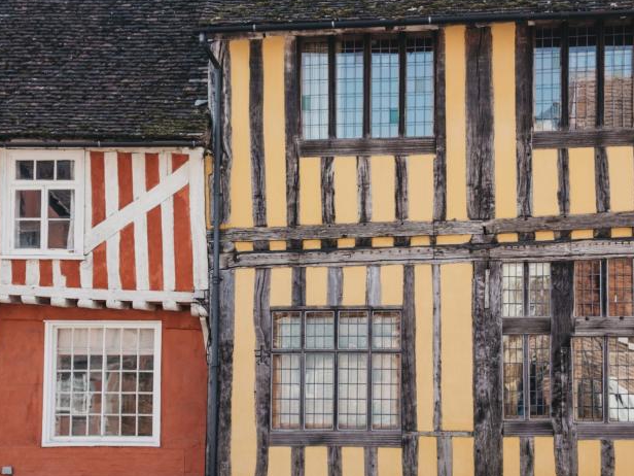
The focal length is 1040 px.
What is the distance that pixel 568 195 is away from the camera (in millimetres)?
12562

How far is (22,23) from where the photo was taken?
15.2 meters

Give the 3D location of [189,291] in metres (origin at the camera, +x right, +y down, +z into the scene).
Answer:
(-1.59, 0.66, 12.93)

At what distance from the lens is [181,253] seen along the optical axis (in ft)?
42.5

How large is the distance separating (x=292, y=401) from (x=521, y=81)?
4.78m

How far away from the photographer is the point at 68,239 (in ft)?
43.5

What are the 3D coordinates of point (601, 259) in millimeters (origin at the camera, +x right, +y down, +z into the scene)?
(3379, 253, 12537)

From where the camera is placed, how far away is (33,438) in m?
13.5

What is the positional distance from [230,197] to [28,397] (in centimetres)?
382

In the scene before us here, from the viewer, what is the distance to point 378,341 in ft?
42.0

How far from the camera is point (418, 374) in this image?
1265 centimetres

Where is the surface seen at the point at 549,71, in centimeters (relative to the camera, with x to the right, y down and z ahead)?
(281, -201, 1280)

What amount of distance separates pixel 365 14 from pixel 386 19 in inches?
12.1

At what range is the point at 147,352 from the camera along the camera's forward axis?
13758 millimetres

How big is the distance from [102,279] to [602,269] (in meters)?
6.12

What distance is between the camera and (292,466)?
41.5 feet

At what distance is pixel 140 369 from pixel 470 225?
475 centimetres

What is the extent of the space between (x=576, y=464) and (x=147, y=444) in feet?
17.7
